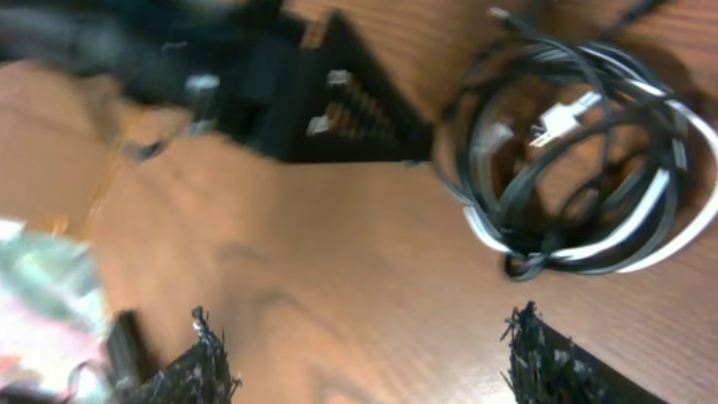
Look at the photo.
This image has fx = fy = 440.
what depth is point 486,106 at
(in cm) 27.7
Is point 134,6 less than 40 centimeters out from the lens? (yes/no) Yes.
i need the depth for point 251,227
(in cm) 43.7
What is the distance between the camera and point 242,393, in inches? 14.9
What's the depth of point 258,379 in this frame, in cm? 36.8
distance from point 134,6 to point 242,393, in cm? 32.5
